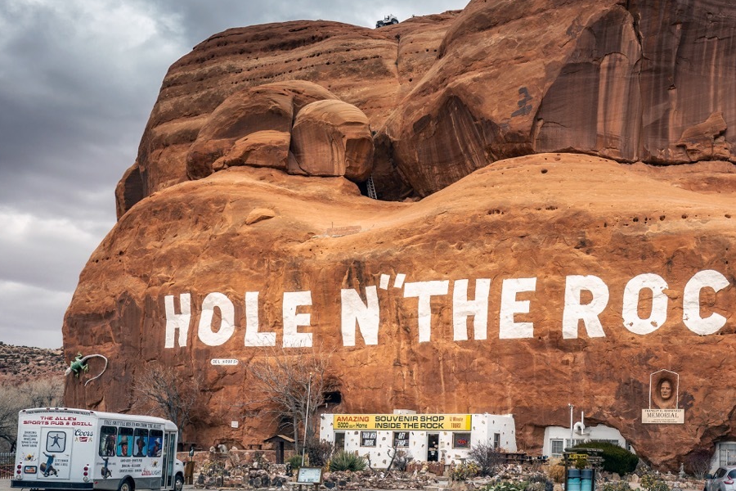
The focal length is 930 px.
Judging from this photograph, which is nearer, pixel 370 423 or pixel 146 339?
pixel 370 423

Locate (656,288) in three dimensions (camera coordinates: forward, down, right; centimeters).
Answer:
(4319, 201, 1350)

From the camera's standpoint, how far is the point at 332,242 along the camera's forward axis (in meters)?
53.1

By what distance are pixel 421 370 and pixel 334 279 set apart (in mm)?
7436

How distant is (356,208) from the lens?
206ft

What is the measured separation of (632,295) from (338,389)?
1625cm

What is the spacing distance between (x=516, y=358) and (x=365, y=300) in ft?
30.1

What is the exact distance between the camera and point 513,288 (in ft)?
152

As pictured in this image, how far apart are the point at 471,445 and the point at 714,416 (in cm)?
1069

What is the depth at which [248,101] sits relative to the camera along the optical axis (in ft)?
225

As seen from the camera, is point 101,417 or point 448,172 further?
point 448,172

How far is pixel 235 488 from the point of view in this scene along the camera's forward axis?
33.0 meters

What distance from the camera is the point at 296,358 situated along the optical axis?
50.2 m

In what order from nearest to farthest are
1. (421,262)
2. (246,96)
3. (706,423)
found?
(706,423), (421,262), (246,96)

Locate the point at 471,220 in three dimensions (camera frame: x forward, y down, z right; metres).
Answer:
(48.71, -1.30, 5.41)

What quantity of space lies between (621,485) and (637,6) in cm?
3390

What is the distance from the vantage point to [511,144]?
184 ft

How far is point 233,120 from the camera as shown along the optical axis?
68.6m

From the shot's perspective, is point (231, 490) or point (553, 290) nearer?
point (231, 490)

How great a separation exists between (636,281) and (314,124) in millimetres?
30543

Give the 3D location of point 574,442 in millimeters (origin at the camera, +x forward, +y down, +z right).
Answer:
(42750, 9120, 9571)

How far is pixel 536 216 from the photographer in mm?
47267

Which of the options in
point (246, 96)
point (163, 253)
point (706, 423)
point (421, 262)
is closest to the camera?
point (706, 423)
